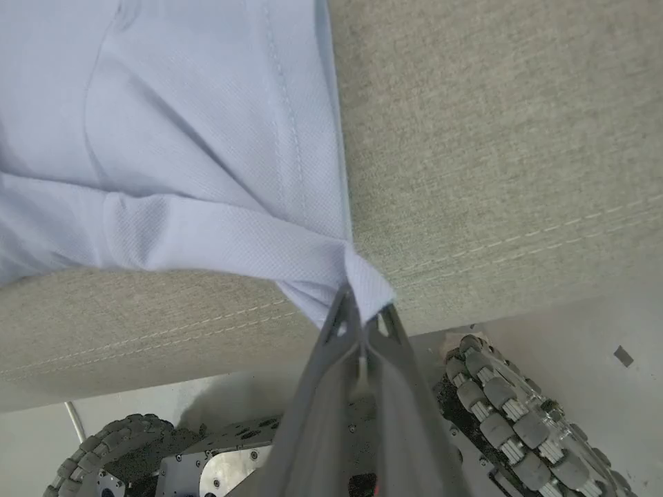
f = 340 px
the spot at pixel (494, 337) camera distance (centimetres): 37.6
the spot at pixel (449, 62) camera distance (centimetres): 10.6
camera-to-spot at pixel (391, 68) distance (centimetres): 11.4
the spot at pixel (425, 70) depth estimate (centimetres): 10.9
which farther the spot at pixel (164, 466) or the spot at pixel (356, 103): spot at pixel (164, 466)
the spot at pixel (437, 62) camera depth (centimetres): 10.7
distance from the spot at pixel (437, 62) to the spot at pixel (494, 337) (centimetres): 34.9
